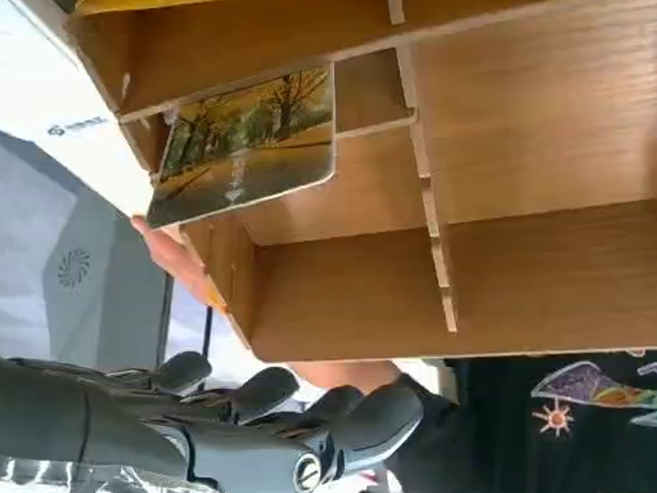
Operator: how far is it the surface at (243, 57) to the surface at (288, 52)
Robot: 0.6 in
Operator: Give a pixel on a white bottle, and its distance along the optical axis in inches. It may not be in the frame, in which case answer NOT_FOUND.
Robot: NOT_FOUND
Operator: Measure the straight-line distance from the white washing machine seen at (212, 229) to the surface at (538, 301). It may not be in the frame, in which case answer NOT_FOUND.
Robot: NOT_FOUND
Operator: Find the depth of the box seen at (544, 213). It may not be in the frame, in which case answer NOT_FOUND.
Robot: 10.1 in
